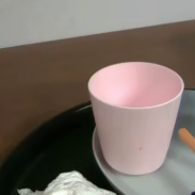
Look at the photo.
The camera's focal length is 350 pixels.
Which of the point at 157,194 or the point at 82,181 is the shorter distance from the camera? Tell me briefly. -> The point at 82,181.
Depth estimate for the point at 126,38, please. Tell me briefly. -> 61.5cm from the camera.
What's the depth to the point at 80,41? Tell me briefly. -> It's 61.2cm away.
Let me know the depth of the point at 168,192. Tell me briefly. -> 31.9cm from the camera.
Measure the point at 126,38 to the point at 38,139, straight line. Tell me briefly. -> I'd say 31.3cm.
